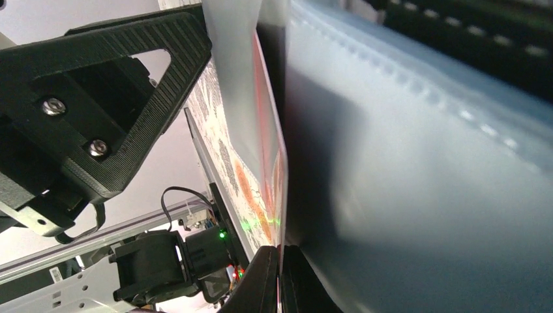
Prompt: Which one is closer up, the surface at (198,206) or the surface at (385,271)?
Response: The surface at (385,271)

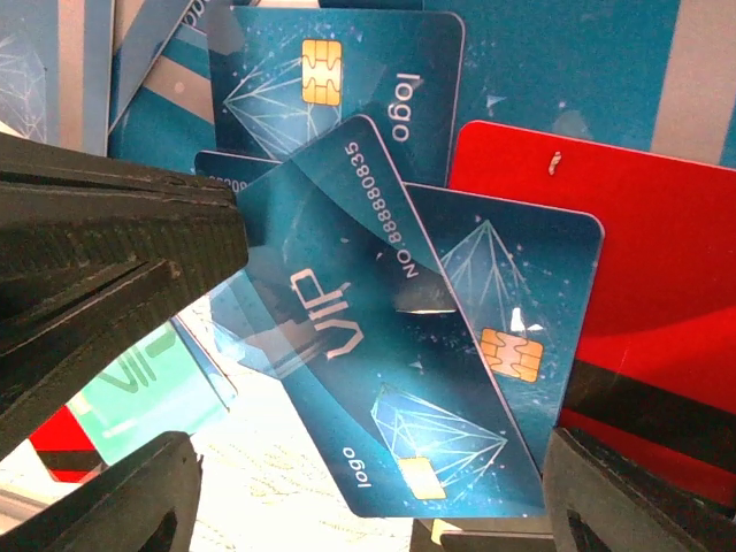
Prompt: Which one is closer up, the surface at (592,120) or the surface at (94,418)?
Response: The surface at (592,120)

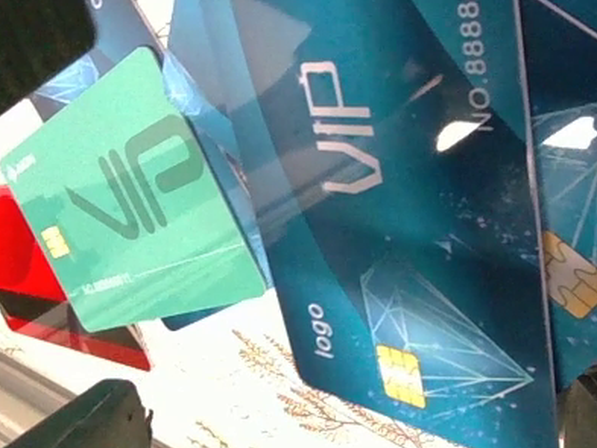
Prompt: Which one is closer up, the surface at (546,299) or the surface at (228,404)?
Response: The surface at (546,299)

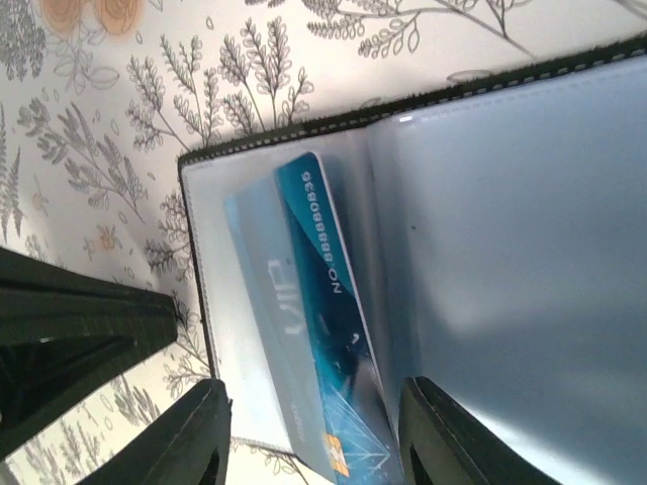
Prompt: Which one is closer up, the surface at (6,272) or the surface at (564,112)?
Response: The surface at (564,112)

